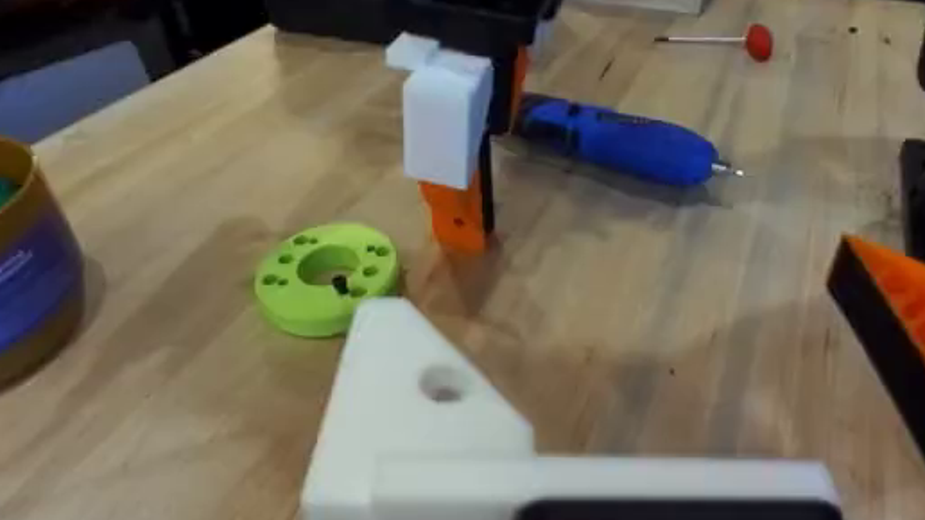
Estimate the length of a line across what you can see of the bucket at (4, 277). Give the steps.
Physical size ≈ 13.1 cm
Opposite edges: (22, 144), (22, 377)
Apparent size = 377 - 144 = 233 px
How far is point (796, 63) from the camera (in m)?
0.69
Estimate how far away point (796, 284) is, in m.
0.42
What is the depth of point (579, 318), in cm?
39.4
